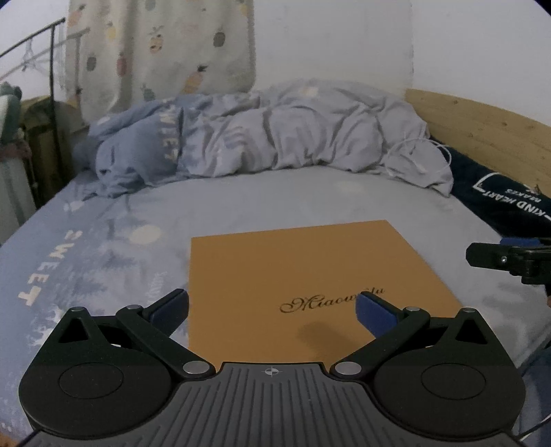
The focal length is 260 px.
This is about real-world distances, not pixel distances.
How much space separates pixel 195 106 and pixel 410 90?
132.8cm

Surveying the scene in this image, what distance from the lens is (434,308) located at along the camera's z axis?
0.772 feet

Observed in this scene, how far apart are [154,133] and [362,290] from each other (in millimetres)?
878

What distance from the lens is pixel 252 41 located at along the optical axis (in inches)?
44.45

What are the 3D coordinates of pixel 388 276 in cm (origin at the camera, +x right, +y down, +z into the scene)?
(13.5, 5.4, 28.0)

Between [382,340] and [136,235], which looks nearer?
[382,340]

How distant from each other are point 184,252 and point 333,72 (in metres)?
1.347

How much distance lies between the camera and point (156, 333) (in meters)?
0.074

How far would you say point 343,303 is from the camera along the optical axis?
247 millimetres

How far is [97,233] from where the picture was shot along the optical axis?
0.551 meters

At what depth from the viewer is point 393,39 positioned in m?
1.190

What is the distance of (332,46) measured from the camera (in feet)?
3.931

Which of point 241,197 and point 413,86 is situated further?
point 413,86

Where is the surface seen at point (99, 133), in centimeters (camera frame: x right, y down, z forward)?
(-83.4, -46.0, 96.1)

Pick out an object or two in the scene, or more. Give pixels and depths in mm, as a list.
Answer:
- orange box [310,285]: 268 mm
- bed [241,202]: 699 mm

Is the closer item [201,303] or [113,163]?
[201,303]

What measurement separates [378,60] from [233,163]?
122.4cm

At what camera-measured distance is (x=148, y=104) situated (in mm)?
1066
